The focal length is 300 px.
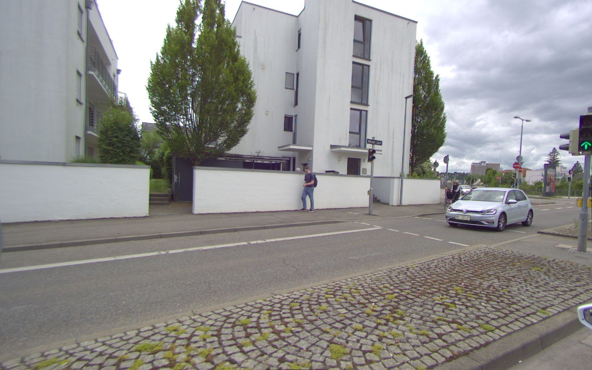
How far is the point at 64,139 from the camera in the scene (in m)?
12.5

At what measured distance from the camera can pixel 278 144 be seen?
19.5 metres

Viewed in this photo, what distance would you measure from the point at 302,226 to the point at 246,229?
1754 millimetres

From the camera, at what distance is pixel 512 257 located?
5.65 metres

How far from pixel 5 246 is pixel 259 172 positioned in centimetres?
793

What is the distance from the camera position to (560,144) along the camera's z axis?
7.42 m

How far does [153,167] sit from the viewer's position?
40.8m

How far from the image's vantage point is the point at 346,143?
19.6 metres

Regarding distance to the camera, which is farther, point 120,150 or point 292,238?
point 120,150

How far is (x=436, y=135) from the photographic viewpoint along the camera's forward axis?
22125 millimetres

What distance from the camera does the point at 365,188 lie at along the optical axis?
640 inches

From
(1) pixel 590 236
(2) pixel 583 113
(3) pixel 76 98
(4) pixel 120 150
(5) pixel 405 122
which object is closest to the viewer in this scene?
(2) pixel 583 113

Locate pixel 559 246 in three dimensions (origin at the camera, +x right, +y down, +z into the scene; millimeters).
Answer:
(6295, 1375, 7316)

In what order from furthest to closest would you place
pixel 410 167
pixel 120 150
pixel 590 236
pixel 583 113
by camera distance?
1. pixel 410 167
2. pixel 120 150
3. pixel 590 236
4. pixel 583 113

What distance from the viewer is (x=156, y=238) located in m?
7.25

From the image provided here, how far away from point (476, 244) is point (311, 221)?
5182 millimetres

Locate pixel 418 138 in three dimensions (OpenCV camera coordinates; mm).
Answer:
(8642, -3369, 21885)

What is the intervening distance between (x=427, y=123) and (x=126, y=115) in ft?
61.3

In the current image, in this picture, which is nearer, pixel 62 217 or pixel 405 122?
pixel 62 217

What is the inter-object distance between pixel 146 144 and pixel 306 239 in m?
36.1

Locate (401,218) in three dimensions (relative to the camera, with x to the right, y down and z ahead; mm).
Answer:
(4044, 1188, 11884)

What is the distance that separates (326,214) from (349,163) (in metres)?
11.8

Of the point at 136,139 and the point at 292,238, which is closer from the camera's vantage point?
the point at 292,238
